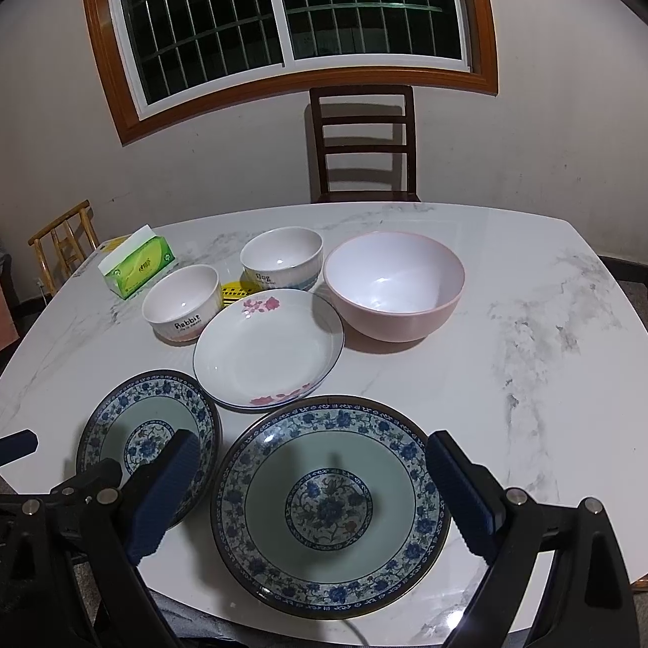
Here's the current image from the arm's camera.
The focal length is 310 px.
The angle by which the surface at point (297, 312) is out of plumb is 56 degrees.
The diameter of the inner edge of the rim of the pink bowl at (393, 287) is 14.2 cm.
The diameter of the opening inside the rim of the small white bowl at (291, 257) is 10.6 cm.
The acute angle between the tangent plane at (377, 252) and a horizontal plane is 69 degrees.
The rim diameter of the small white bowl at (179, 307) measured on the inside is 10.7 cm.
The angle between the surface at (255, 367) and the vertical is 87 degrees.
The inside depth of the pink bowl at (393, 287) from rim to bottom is 8.1 cm.
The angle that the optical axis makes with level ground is 45 degrees.
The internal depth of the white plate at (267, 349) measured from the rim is 2.7 cm.
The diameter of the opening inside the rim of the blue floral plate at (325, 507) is 18.2 cm.
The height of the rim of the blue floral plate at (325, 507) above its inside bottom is 1.7 cm.
